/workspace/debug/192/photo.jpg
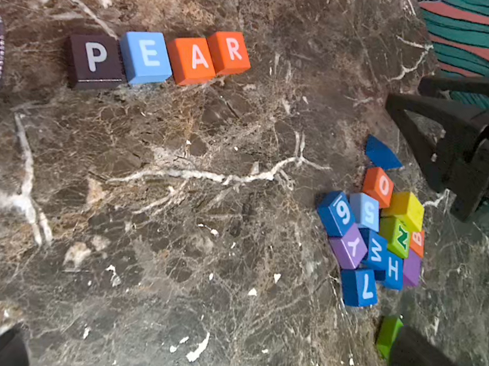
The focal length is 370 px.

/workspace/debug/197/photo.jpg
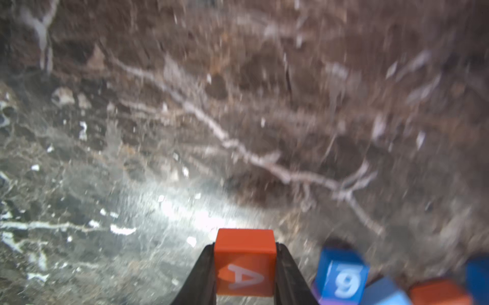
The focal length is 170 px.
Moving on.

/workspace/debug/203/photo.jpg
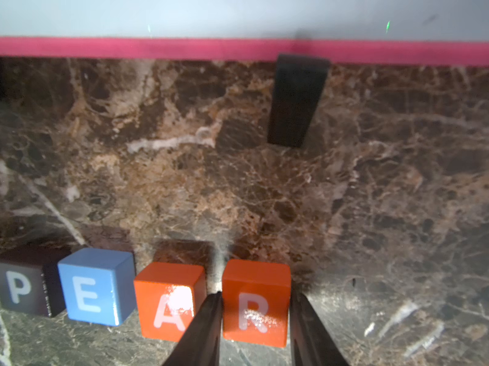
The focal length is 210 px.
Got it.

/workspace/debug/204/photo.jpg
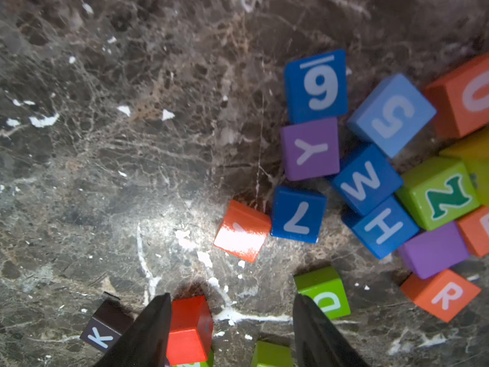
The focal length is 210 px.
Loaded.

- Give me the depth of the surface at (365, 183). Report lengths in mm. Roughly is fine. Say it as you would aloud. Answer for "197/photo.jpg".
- One hundred thirty millimetres
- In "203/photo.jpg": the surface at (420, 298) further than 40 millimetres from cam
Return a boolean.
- True
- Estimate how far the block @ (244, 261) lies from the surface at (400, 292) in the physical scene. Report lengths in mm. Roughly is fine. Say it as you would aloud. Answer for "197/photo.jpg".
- One hundred forty-one millimetres
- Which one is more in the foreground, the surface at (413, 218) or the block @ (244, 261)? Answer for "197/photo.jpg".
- The block @ (244, 261)
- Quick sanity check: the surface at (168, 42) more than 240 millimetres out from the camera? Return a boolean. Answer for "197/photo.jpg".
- False
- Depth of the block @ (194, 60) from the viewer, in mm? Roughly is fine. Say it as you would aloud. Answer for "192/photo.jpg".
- Two hundred sixty-six millimetres
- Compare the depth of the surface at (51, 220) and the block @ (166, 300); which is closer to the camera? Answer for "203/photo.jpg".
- The block @ (166, 300)
